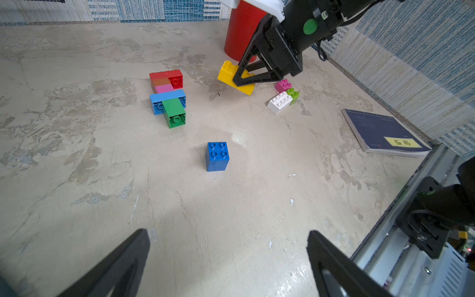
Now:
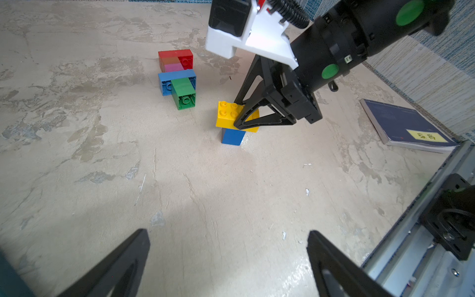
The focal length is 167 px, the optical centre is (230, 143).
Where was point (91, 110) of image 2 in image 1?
[86, 133]
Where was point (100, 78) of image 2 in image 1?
[94, 100]
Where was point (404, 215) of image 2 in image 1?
[383, 218]
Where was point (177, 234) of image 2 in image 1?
[169, 249]
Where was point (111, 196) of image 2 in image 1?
[107, 216]
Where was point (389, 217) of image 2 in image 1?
[367, 222]
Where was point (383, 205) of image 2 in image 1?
[362, 210]
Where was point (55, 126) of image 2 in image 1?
[51, 151]
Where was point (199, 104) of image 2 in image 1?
[189, 121]
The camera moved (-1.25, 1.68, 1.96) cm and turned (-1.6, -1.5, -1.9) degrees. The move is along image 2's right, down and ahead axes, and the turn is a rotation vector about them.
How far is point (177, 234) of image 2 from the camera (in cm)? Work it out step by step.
In image 1: (169, 249)
Lens distortion: small, but non-square pixels can throw off triangulation
Depth by eye ~ 19.8 cm
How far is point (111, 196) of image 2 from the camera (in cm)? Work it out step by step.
In image 1: (107, 216)
Lens distortion: small, but non-square pixels can throw off triangulation
Depth by eye ~ 20.3 cm
